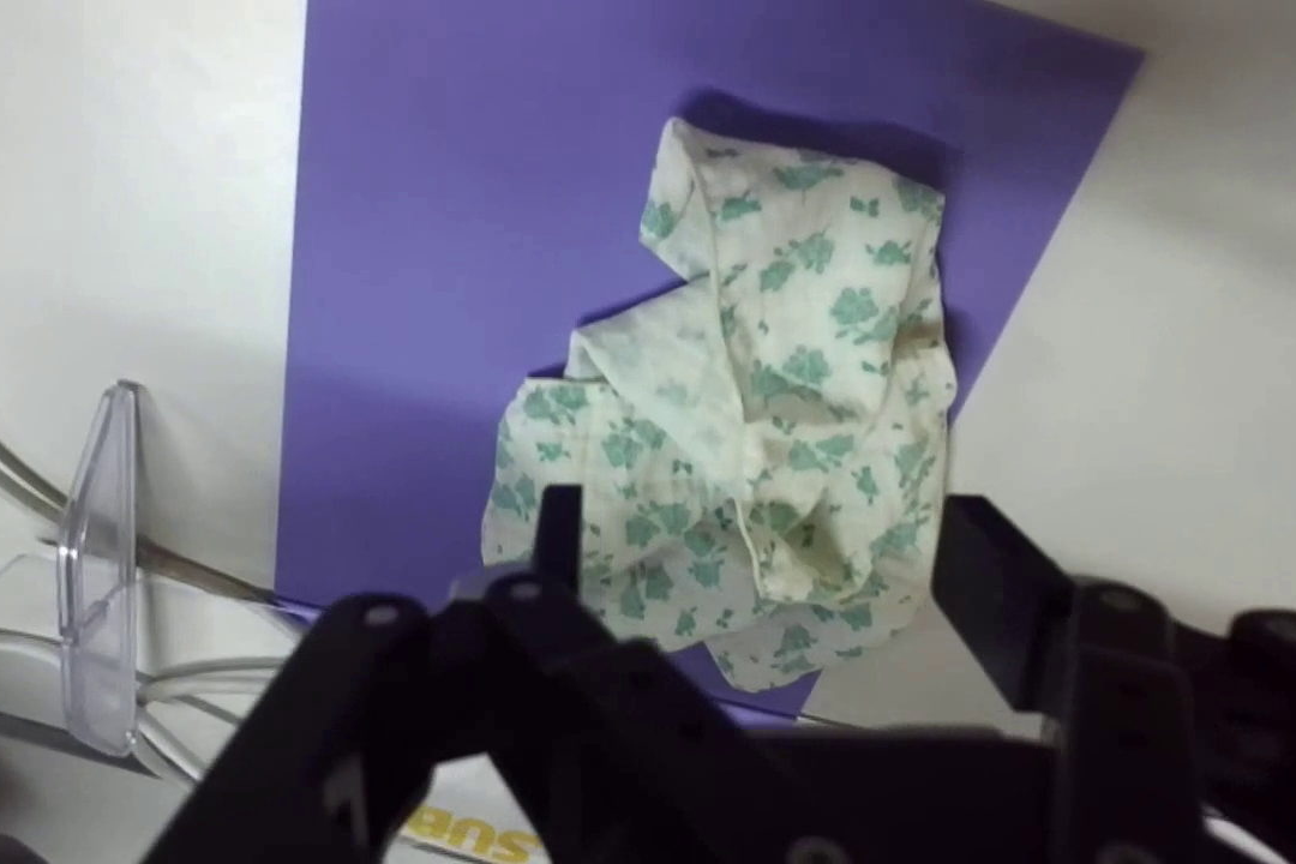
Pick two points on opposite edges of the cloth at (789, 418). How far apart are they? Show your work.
Real size ≈ 15.8 cm
Endpoints: (583, 324), (943, 488)
Apparent size = √((943 − 583)² + (488 − 324)²) = 396 px
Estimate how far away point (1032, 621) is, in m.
0.131
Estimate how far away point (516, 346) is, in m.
0.337
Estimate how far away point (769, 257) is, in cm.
29.8
